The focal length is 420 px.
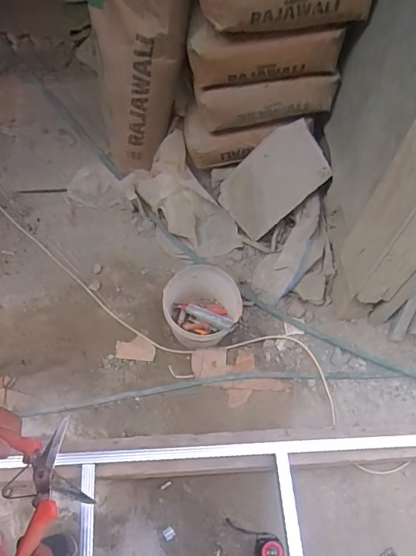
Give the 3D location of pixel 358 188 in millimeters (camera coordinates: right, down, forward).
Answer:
(423, -231, 1290)

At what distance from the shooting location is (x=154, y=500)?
3.591 ft

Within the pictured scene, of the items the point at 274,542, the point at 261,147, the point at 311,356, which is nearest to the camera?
the point at 274,542

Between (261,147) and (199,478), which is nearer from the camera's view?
(199,478)

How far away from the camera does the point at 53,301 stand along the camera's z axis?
51.68 inches

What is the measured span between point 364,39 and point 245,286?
2.302 ft

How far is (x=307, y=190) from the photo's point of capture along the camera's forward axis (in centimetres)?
143.3

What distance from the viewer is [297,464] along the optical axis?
1047 millimetres

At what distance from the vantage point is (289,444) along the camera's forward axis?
103.4 centimetres

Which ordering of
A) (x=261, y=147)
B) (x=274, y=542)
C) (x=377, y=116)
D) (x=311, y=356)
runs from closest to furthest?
(x=274, y=542), (x=377, y=116), (x=311, y=356), (x=261, y=147)

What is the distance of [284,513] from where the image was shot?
98.3 centimetres

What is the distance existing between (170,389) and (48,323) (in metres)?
0.417

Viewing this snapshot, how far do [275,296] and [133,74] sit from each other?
75.1 centimetres

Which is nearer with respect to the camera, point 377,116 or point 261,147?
point 377,116

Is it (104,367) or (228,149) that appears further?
(228,149)

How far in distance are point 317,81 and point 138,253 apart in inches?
28.63

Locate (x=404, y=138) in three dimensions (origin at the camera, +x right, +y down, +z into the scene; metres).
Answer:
(0.421, -0.283, 1.013)

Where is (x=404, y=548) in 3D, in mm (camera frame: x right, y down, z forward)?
(553, 765, 1088)

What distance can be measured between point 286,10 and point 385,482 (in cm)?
127.1

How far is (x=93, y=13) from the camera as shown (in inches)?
54.48

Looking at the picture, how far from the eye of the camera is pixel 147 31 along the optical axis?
1263 millimetres

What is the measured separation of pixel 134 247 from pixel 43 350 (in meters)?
0.452

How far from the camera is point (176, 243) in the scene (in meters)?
1.452
